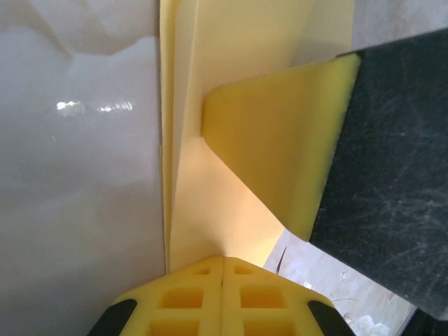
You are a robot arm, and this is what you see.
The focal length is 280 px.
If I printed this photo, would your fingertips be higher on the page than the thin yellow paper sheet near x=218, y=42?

no

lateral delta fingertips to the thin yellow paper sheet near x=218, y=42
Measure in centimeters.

left: 0.1

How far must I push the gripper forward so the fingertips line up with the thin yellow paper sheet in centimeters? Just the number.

1.1

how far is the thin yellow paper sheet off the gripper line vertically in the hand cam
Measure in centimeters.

up: 7.1

